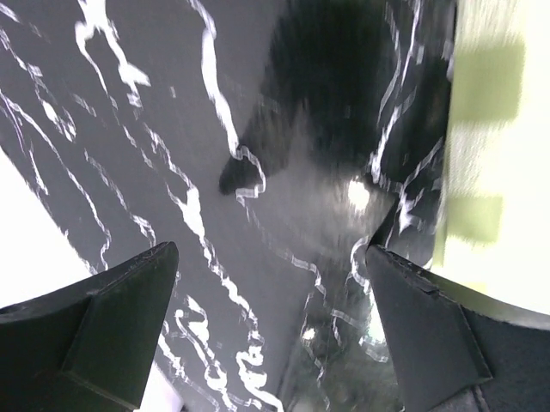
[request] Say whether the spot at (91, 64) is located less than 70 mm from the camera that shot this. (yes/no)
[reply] no
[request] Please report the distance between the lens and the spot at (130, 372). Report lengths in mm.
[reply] 102 mm, roughly.
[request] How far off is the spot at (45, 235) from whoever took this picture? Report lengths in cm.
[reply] It's about 23.1 cm away.
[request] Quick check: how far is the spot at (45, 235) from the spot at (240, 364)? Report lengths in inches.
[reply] Just about 6.6 in.
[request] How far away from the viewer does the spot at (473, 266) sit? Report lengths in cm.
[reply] Roughly 13.9 cm.
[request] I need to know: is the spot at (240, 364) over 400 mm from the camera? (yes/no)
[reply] no
